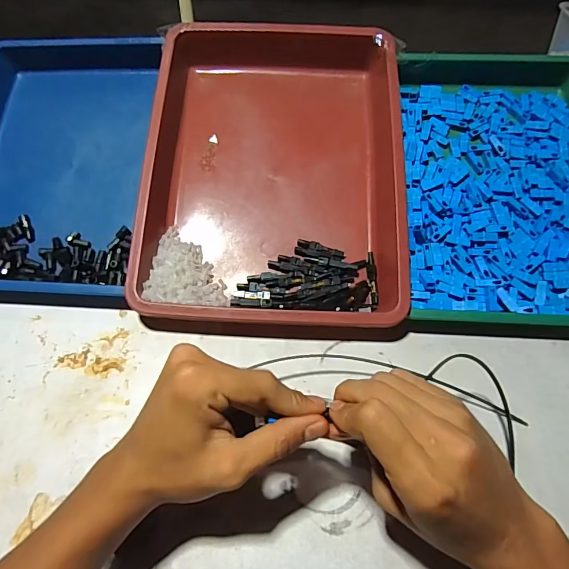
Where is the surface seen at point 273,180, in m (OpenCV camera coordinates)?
(-0.013, -0.121, 0.467)

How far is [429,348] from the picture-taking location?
40.3 centimetres

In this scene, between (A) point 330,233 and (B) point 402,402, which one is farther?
(A) point 330,233

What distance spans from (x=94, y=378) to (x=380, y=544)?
267 mm

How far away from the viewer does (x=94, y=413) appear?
1.139ft

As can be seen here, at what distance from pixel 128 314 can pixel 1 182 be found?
0.784 ft

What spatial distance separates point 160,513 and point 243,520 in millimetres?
61

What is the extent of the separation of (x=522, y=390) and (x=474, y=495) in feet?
0.666

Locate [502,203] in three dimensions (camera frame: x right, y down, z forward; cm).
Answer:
(23.4, -8.8, 44.4)

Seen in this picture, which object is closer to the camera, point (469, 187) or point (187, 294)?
point (187, 294)

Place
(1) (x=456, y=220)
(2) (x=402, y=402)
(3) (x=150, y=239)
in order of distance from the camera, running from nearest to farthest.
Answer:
(2) (x=402, y=402)
(3) (x=150, y=239)
(1) (x=456, y=220)

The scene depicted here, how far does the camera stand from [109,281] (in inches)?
16.15

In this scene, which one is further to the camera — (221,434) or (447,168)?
(447,168)

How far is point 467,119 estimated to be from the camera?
18.84 inches

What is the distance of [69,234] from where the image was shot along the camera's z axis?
43.8 centimetres

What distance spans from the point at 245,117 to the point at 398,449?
41.4 cm

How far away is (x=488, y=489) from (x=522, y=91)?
0.471 m

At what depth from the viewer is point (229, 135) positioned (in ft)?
1.571

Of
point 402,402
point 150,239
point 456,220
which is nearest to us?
point 402,402

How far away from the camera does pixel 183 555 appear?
288 millimetres

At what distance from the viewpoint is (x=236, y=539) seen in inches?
11.72

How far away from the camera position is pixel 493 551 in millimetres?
223

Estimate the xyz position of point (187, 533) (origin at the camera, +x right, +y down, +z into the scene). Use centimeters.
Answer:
(-7.0, 17.8, 29.7)
